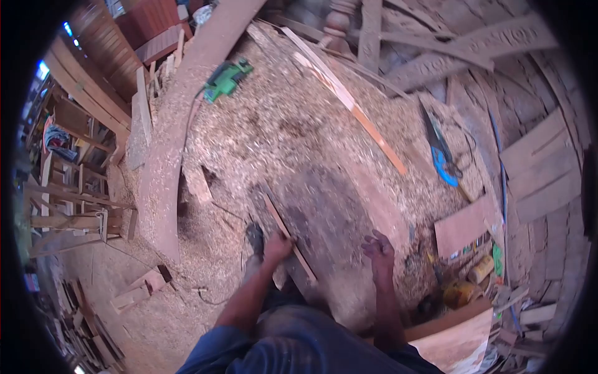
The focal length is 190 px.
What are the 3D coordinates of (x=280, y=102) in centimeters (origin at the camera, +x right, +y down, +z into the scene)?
(-10.5, -38.3, 75.1)

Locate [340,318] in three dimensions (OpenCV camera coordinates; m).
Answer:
(0.146, 0.515, 0.642)

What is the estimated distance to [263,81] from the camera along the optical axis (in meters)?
0.762

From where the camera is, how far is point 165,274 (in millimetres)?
1098

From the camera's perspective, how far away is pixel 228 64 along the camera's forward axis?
0.672m

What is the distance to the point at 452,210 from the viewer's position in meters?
0.684

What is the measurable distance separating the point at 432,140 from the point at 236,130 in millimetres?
839

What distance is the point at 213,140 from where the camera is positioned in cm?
73.4

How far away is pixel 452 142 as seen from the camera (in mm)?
715

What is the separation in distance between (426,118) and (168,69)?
173.7cm

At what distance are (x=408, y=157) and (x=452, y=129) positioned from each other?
35.7 centimetres

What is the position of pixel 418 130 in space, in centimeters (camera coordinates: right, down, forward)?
(49.7, -26.5, 69.4)

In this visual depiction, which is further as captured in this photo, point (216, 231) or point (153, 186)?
point (216, 231)

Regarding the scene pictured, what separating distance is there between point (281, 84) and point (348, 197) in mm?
581

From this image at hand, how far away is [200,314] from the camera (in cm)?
118.4

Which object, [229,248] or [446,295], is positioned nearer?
[446,295]

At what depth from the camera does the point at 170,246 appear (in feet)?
2.905

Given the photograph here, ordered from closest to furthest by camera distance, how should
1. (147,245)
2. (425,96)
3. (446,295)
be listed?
(446,295)
(425,96)
(147,245)

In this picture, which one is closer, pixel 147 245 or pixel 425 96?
pixel 425 96

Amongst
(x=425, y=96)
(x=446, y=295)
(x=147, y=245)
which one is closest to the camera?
(x=446, y=295)

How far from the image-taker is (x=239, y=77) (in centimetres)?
70.3

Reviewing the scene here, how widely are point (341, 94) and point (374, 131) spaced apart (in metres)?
0.208

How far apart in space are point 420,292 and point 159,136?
160.2 cm
